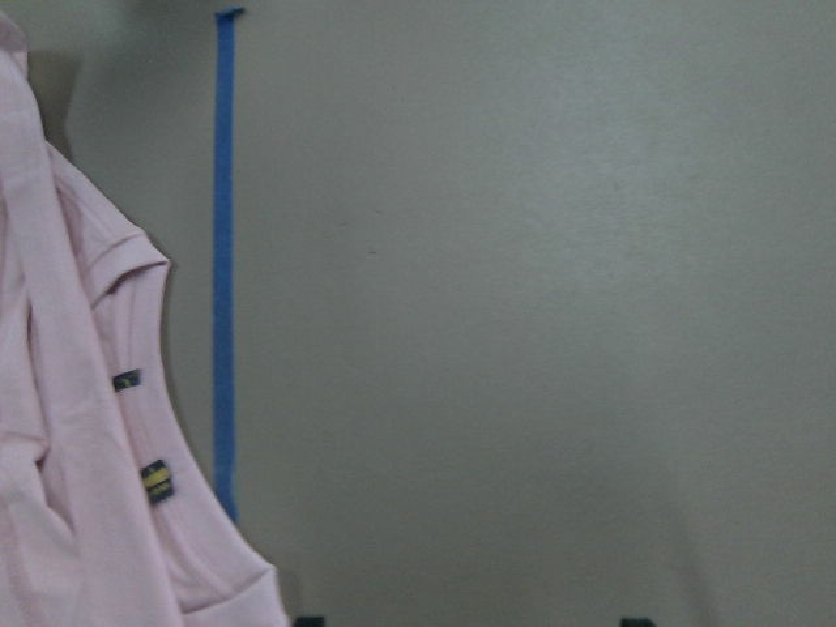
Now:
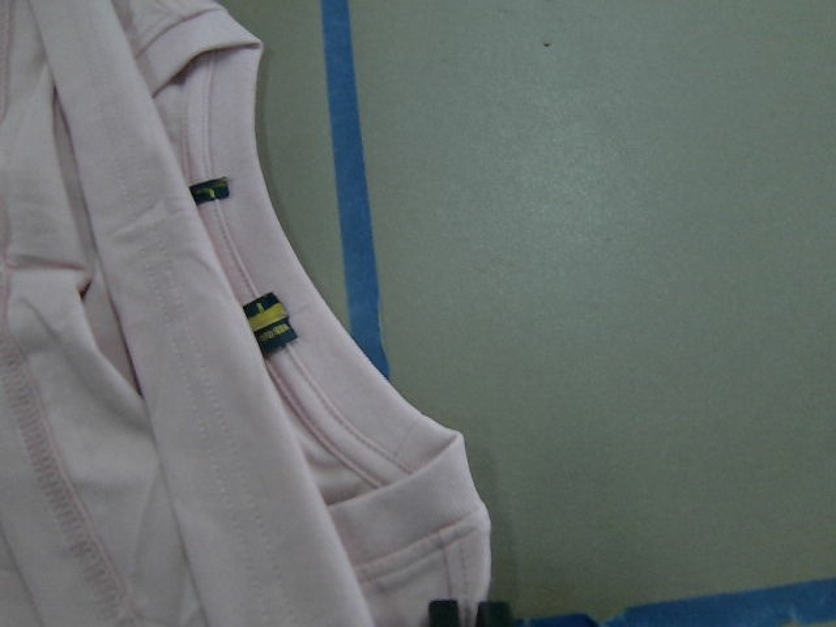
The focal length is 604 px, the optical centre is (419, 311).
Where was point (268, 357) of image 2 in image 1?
[155, 506]
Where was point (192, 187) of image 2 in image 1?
[114, 378]
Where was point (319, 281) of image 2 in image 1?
[195, 448]
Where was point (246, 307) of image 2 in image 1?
[142, 471]
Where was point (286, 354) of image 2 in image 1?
[166, 505]
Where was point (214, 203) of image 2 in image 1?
[128, 389]
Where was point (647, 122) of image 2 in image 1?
[440, 316]
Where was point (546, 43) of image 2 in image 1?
[372, 251]
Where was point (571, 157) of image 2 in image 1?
[380, 347]
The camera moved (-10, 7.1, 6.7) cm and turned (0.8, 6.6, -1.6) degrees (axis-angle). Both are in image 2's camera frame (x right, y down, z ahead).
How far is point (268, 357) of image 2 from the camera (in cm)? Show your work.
Match in image 1: (155, 506)
Lens distortion: small
With the camera's turn undone = (155, 506) rotated by (-0.8, -6.6, 1.6) degrees = (60, 519)
Parallax in x = 60 - 268 = -208 px
Pixels from centre = 60 - 419 = -359 px
Depth = (focal length · move right - pixels from centre · move ahead) / parallax = (604 · (-10) - (-359) · 6.7) / (-208) = (-6040 - (-2405.3)) / (-208) = -3634.7 / (-208) = 17.5 cm
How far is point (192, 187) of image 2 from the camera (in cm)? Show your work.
Match in image 1: (114, 378)
Lens distortion: small
With the camera's turn undone = (114, 378) rotated by (-0.8, -6.6, 1.6) degrees = (18, 381)
Parallax in y = 381 - 187 = 194 px
Pixels from centre = 381 - 311 = 70 px
Depth = (focal length · move down - pixels from centre · move ahead) / parallax = (604 · 7.1 - 70 · 6.7) / 194 = (4288.4 - 469) / 194 = 3819.4 / 194 = 19.7 cm
